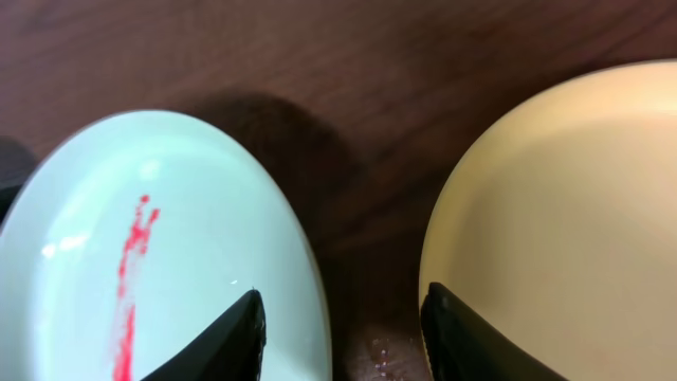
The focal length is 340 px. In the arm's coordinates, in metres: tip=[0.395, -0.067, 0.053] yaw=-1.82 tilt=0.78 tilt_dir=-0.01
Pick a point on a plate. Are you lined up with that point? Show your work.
Plate: at (551, 245)
Going straight down, the gripper lands at: (367, 311)
Offset right in the picture ≈ 0.077 m
Offset up in the picture ≈ 0.026 m
Picture right, in the arm's axes = (cos(yaw), sin(yaw)) = (cos(-1.82), sin(-1.82)) = (-0.247, -0.969)
Picture up, in the arm's axes = (-sin(yaw), cos(yaw)) = (0.969, -0.247)
Move = offset right × picture right + offset up × picture up = 0.077 × (-0.247, -0.969) + 0.026 × (0.969, -0.247) = (0.006, -0.081) m
Target = tip + move = (0.395, -0.067) + (0.006, -0.081) = (0.401, -0.148) m
Distance to move = √(0.006² + (-0.081)²) = 0.081 m
Lined up (within 0.02 m)? 0.081 ≥ 0.02, so no
